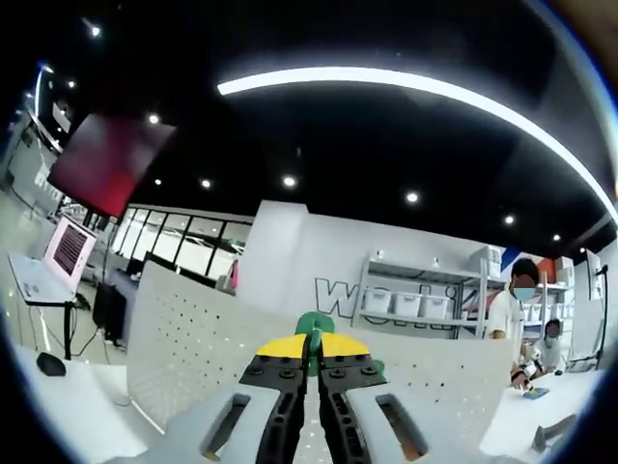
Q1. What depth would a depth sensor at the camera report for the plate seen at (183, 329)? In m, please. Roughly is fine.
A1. 0.3 metres

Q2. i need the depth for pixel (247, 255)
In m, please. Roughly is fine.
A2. 2.7 metres

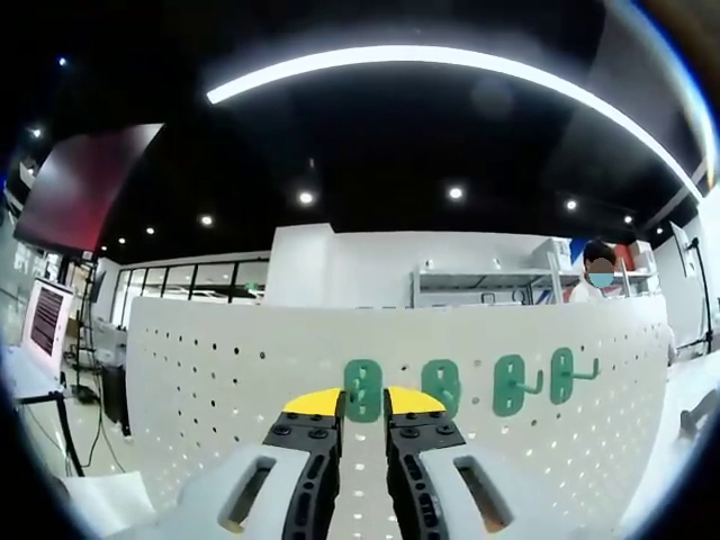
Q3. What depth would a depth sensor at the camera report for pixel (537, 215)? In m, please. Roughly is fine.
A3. 2.6 metres

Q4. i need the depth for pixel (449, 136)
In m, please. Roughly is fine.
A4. 1.9 metres

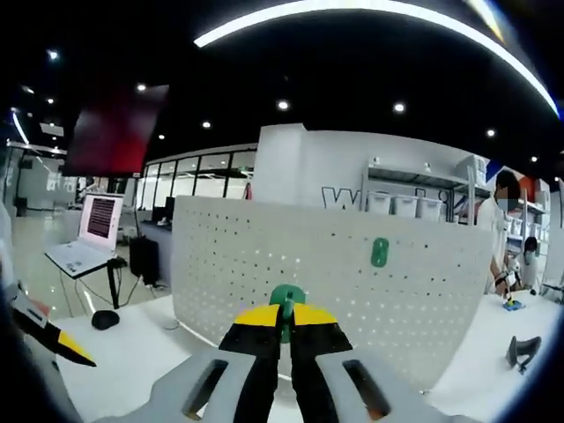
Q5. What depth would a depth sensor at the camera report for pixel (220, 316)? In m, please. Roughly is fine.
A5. 0.4 metres

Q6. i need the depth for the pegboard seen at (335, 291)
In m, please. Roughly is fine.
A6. 0.3 metres

